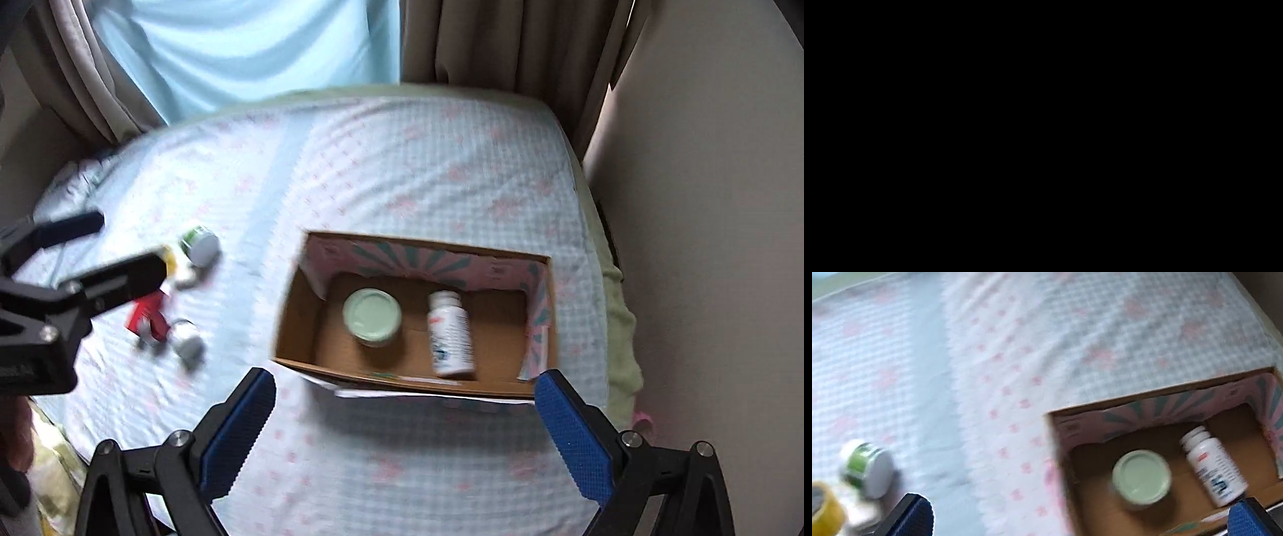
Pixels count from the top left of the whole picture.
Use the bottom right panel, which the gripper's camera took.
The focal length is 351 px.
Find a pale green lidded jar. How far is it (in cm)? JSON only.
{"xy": [1142, 479], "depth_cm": 40.7}
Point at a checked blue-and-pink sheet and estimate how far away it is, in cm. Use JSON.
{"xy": [997, 336], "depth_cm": 55.7}
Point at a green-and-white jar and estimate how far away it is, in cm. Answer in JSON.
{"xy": [869, 468], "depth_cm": 38.0}
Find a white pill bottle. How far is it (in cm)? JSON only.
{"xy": [1213, 468], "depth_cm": 41.3}
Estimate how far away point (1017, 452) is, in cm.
46.6
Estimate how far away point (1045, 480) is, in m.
0.45
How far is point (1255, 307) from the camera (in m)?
0.61
